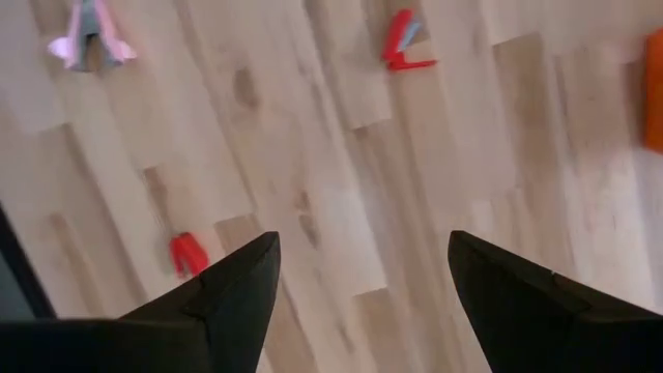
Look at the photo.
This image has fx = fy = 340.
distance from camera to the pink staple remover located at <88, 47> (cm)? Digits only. 27.3
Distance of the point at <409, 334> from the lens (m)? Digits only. 0.314
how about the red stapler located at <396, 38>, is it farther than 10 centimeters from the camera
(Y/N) Y
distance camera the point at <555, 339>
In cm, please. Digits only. 6.2
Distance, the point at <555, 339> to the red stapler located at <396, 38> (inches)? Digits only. 9.2
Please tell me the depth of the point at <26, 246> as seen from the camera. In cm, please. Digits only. 31.1
